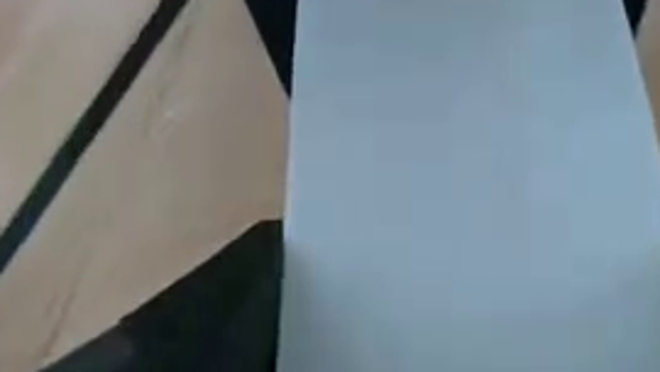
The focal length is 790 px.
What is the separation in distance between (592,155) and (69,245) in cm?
11.5

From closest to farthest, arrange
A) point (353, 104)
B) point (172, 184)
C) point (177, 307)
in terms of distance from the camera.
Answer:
point (177, 307) < point (353, 104) < point (172, 184)

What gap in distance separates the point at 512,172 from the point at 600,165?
0.01 meters

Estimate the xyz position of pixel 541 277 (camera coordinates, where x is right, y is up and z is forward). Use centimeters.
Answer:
(2.5, -1.1, 9.2)

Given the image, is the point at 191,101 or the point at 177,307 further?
the point at 191,101

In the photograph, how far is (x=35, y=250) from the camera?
0.568ft

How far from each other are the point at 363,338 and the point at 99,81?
0.13 metres

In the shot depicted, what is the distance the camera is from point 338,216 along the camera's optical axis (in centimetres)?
9.9

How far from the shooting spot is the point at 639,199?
0.312 ft

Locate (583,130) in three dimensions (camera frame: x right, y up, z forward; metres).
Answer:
(0.033, 0.007, 0.101)

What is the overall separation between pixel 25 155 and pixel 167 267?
0.156 feet

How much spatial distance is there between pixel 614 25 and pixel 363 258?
5.0 cm

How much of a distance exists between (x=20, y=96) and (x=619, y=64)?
0.475 ft

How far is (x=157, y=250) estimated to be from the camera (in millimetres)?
169

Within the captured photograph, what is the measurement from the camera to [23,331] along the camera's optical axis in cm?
16.4

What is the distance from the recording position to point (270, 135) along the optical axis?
17.9cm

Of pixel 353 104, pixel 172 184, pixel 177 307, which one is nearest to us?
pixel 177 307

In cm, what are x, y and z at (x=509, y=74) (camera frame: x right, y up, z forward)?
(2.5, 1.5, 10.8)

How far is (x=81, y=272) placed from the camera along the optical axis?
169mm

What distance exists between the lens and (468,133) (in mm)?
103

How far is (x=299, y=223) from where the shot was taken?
0.10 metres

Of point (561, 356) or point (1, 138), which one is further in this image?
point (1, 138)

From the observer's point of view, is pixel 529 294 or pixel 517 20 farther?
pixel 517 20
